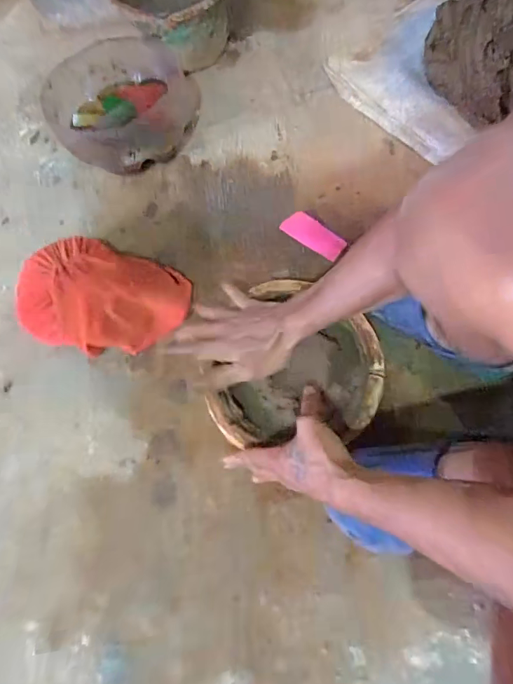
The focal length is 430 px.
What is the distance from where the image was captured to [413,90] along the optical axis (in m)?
0.702

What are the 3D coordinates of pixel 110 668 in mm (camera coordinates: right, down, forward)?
(-154, 337, 565)

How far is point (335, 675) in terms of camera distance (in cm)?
53.5

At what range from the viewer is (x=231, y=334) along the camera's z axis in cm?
52.2

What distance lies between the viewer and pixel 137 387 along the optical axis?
0.647 m

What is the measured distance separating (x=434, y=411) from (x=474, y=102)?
52.9 cm

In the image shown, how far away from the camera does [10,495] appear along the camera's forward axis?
623 millimetres

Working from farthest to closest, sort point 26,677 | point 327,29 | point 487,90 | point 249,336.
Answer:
point 327,29, point 487,90, point 26,677, point 249,336

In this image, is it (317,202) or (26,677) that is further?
(317,202)

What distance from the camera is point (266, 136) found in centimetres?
73.4

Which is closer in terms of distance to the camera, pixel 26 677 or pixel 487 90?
pixel 26 677

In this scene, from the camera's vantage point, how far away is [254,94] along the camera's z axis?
2.492 ft

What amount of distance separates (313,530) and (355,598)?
8.0cm

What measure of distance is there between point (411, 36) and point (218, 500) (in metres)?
0.878

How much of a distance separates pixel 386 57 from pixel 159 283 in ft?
2.006

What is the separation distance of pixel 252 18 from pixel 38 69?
48.6 centimetres

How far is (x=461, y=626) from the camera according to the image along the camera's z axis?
53.1cm

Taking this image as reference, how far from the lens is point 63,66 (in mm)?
696

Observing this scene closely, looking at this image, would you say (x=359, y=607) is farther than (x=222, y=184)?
No

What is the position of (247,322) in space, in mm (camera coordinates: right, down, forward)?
(-9, -34, 518)

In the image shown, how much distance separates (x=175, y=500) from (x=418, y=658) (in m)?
0.316

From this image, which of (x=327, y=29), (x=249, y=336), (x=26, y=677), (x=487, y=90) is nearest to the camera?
(x=249, y=336)

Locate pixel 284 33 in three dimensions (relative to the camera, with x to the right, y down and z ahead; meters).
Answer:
(0.062, -0.679, 0.812)
